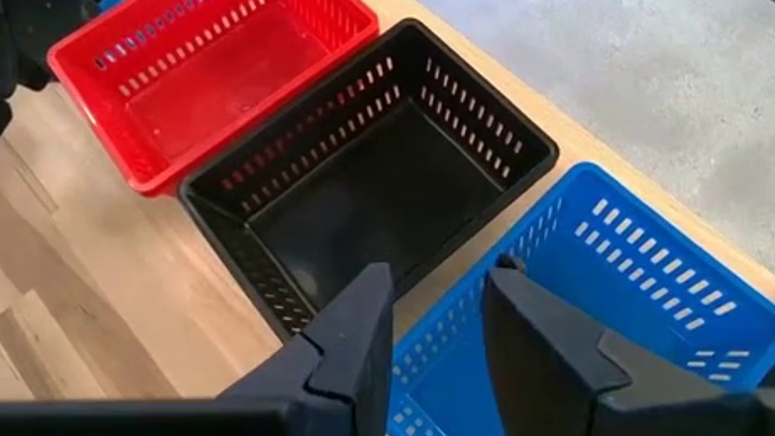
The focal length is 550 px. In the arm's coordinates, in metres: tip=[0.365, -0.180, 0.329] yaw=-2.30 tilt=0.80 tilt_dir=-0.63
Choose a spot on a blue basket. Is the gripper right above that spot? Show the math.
Blue basket: pixel (630, 310)
Spot straight below the gripper: (440, 382)
Error right in the image ≈ 0.101 m
Error up in the image ≈ 0.037 m
Image right, in the arm's axes = (cos(yaw), sin(yaw)) = (cos(-2.30), sin(-2.30)) = (-0.666, -0.746)
Image up, in the arm's axes = (-sin(yaw), cos(yaw)) = (0.746, -0.666)
Move = error right · image right + error up · image up = 0.101 · (-0.666, -0.746) + 0.037 · (0.746, -0.666) = (-0.040, -0.100) m
Target = tip + move = (0.365, -0.180) + (-0.040, -0.100) = (0.325, -0.280) m
Distance to move = √((-0.040)² + (-0.100)²) = 0.108 m
Lined up (within 0.02 m)? 0.108 ≥ 0.02, so no
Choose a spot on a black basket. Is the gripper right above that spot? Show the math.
Black basket: pixel (378, 174)
Spot straight below the gripper: (440, 382)
Error right in the image ≈ -0.032 m
Error up in the image ≈ 0.117 m
Image right, in the arm's axes = (cos(yaw), sin(yaw)) = (cos(-2.30), sin(-2.30)) = (-0.666, -0.746)
Image up, in the arm's axes = (-sin(yaw), cos(yaw)) = (0.746, -0.666)
Move = error right · image right + error up · image up = -0.032 · (-0.666, -0.746) + 0.117 · (0.746, -0.666) = (0.109, -0.054) m
Target = tip + move = (0.365, -0.180) + (0.109, -0.054) = (0.474, -0.234) m
Distance to move = √(0.109² + (-0.054)²) = 0.122 m
Lined up (within 0.02 m)? 0.122 ≥ 0.02, so no
